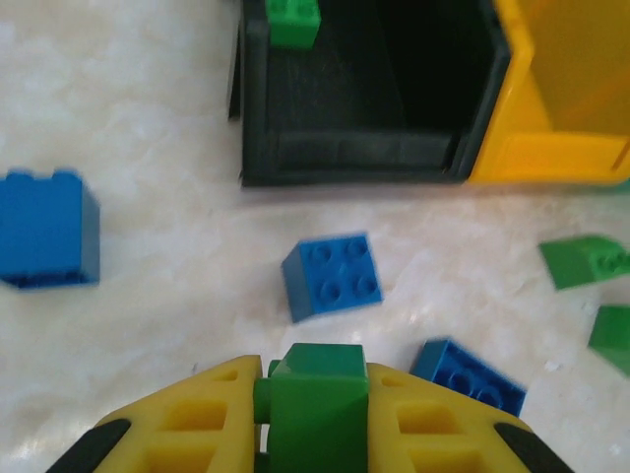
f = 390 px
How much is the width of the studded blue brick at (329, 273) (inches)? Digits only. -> 1.2
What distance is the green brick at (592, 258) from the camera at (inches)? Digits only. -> 8.4
